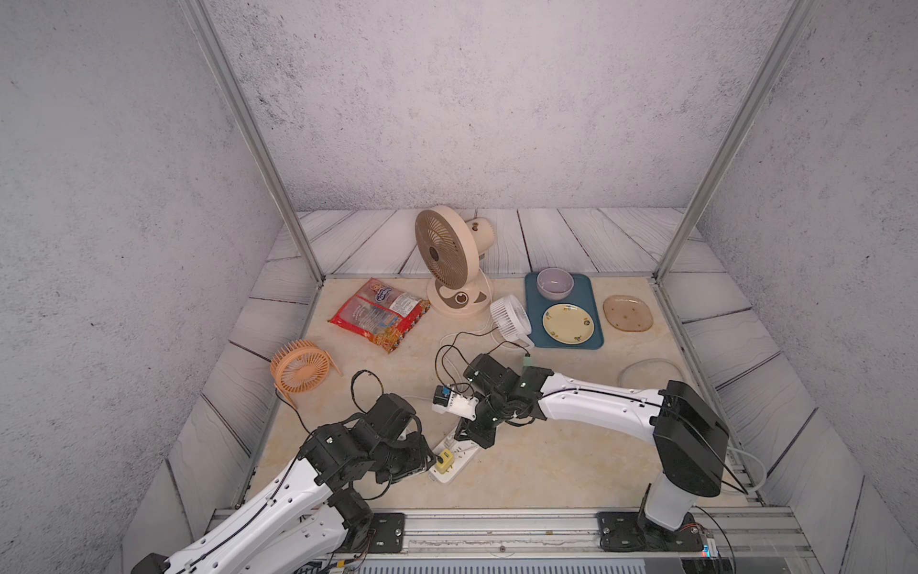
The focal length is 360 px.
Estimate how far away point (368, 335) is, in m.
1.05
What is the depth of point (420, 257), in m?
1.09
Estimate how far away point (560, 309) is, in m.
1.12
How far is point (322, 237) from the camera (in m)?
1.16
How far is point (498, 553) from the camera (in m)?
0.73
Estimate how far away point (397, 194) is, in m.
1.05
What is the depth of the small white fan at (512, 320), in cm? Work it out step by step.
Actual span ≈ 14.7 cm
Edges: (500, 296), (524, 344)
Apparent span = √((524 - 500)² + (344 - 296)²) = 54 px
Depth = focal length × actual span / apparent span = 360 × 14.7 / 54 = 98.0 cm
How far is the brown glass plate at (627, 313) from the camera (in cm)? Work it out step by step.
Actual span ≈ 14.6 cm
Edges: (603, 313), (651, 313)
Apparent span = 651 - 603 = 48 px
Depth = focal length × actual span / apparent span = 360 × 14.6 / 48 = 109.5 cm
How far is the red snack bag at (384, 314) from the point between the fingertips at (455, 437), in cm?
44.7
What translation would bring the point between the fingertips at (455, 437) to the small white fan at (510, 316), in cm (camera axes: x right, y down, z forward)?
14.1, -25.5, 18.4
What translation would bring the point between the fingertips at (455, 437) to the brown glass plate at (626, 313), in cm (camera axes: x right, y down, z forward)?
52.2, -25.8, 34.6
